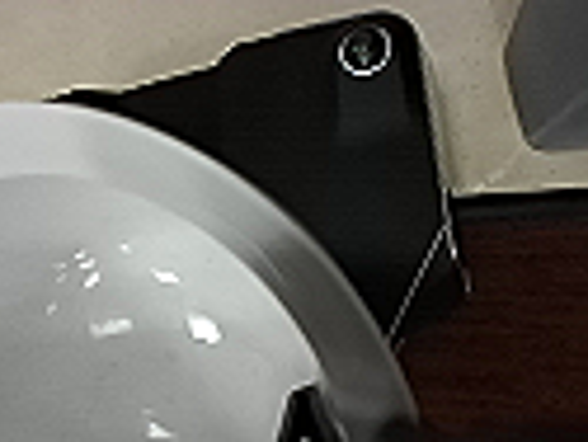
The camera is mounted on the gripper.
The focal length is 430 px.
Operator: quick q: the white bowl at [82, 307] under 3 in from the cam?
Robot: No.
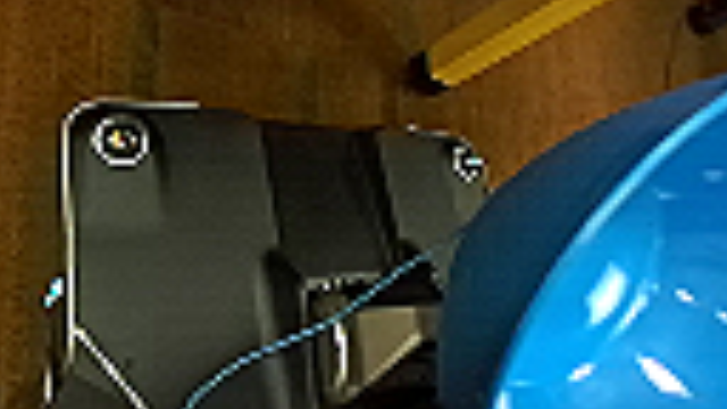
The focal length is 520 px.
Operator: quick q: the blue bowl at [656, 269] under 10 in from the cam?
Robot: Yes.
